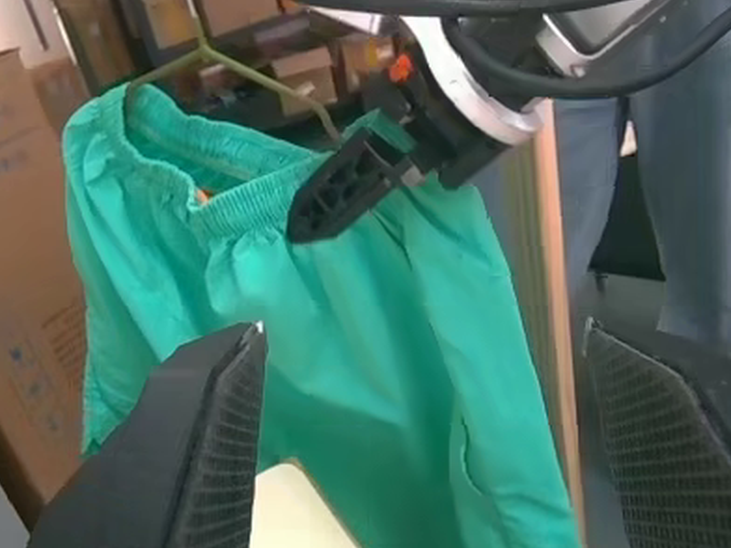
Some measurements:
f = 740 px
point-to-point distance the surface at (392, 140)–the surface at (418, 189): 47 mm
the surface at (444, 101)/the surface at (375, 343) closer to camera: the surface at (444, 101)
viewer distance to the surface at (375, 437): 455 mm
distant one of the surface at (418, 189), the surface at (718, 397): the surface at (418, 189)
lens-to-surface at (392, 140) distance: 312 mm
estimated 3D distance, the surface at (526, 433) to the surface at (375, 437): 100 mm
